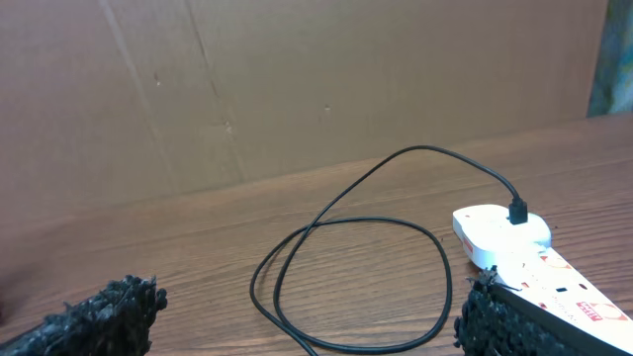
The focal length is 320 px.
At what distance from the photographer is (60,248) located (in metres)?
0.562

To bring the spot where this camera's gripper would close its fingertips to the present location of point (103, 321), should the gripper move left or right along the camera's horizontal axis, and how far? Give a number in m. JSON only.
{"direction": "left", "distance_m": 0.047}

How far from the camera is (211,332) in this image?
0.327 metres

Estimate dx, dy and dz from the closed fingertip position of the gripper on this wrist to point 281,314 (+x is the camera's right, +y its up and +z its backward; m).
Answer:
(-0.033, -0.106, -0.231)

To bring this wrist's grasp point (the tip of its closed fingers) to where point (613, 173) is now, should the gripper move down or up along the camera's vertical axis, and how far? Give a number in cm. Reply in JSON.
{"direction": "up", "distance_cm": 3.9}

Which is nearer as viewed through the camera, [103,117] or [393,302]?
[393,302]

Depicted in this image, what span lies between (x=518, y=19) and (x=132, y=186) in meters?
0.792

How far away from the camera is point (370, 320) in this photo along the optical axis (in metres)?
0.301

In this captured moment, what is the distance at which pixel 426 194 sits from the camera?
18.76 inches

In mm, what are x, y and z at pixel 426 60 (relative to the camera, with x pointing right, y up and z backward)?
(200, 205, -566)

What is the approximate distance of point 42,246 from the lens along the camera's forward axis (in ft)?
1.924

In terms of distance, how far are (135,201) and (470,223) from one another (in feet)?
2.128

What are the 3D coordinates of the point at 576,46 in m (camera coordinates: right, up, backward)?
(0.458, 0.226, -0.554)

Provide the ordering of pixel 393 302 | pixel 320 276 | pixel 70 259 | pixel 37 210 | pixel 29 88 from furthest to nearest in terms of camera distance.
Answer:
1. pixel 37 210
2. pixel 29 88
3. pixel 70 259
4. pixel 320 276
5. pixel 393 302

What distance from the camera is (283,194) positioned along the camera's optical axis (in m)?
0.573

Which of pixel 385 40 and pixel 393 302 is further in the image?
pixel 385 40

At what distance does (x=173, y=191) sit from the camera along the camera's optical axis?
2.206 ft

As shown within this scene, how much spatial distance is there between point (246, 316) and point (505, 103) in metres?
0.578

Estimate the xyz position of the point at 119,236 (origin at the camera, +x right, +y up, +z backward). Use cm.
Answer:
(-34.1, -10.6, -55.8)

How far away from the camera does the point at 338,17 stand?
0.538m

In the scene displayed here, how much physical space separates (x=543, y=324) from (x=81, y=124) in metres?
0.751

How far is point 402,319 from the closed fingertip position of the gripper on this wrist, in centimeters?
23.7

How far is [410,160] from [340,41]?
9.69 inches

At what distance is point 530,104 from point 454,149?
169 mm

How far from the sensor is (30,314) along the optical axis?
413 millimetres

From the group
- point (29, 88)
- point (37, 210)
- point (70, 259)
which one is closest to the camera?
point (70, 259)
